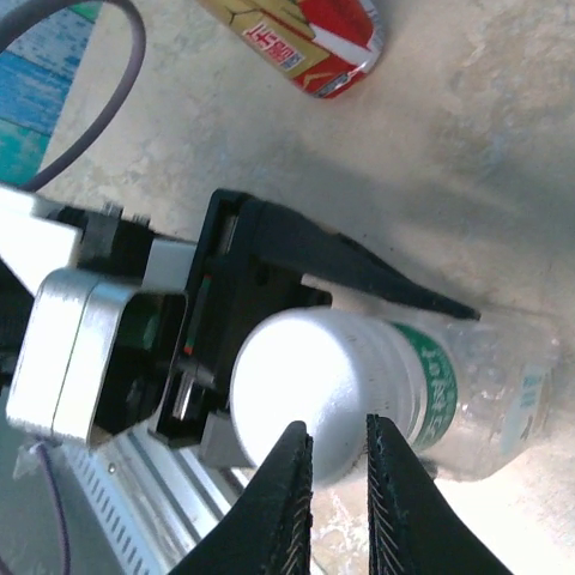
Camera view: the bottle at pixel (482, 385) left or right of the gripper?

Right

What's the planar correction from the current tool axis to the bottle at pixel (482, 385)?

Right by 44 mm; down by 23 mm

